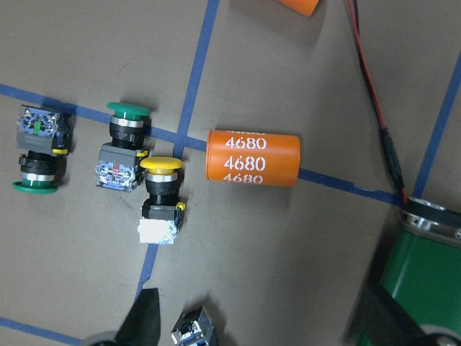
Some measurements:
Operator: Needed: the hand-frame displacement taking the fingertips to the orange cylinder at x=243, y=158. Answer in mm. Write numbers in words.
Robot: Four millimetres to the left, then fifty-seven millimetres up, then one hundred twenty-nine millimetres forward.
